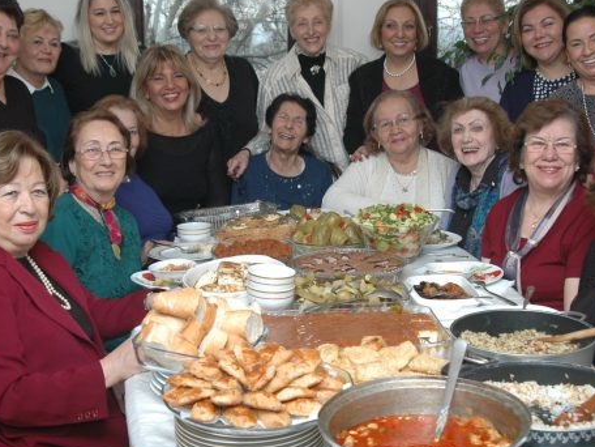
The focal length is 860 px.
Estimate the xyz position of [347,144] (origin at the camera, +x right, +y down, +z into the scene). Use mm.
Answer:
(278, -437, 4781)

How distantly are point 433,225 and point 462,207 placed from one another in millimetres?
620

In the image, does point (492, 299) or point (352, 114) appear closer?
point (492, 299)

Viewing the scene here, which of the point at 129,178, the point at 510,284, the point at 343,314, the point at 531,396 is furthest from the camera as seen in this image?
the point at 129,178

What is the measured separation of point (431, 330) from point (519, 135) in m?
1.32

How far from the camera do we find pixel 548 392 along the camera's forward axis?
1605mm

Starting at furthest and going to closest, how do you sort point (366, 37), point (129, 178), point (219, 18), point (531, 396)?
point (366, 37) → point (219, 18) → point (129, 178) → point (531, 396)

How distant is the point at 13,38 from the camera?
12.5 ft

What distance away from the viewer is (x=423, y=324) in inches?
79.0

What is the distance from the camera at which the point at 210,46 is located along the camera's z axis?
4569 mm

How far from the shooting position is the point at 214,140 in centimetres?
433

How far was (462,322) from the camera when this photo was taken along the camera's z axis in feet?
6.48

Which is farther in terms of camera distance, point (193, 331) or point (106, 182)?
point (106, 182)

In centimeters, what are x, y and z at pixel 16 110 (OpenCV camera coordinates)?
(-123, -49, 378)

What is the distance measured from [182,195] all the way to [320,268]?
1747mm

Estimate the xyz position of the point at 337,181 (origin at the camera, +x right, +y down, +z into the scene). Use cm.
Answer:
(20, -21, 423)

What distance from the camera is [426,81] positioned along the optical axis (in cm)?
473

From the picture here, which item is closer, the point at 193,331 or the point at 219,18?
the point at 193,331

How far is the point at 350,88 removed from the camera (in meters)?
4.82

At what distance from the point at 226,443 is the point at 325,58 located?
3.66 meters

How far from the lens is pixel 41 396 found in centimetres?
182

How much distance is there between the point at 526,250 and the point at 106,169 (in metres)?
1.49

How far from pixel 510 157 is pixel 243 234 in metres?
1.02
